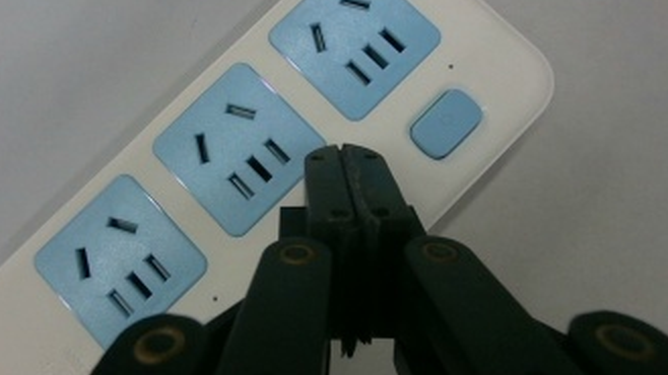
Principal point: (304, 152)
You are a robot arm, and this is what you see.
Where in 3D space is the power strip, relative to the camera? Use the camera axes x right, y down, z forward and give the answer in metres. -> (0.020, -0.023, 0.116)
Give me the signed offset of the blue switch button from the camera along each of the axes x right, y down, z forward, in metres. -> (0.037, -0.008, 0.112)
